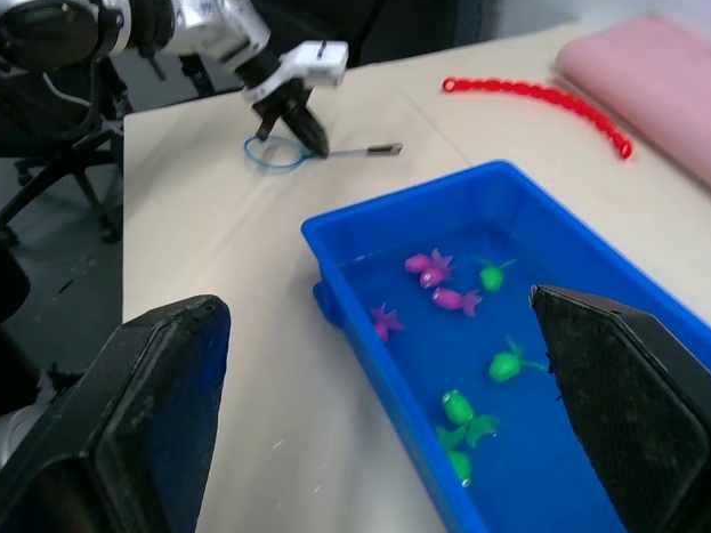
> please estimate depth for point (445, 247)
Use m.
Close to 0.392 meters.
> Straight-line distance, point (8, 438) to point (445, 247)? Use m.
Best guess: 0.387 meters.
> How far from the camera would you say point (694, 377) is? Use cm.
Point (694, 377) sits about 6.1 centimeters away.
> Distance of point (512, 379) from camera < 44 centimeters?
yes
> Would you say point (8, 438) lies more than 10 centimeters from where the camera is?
yes
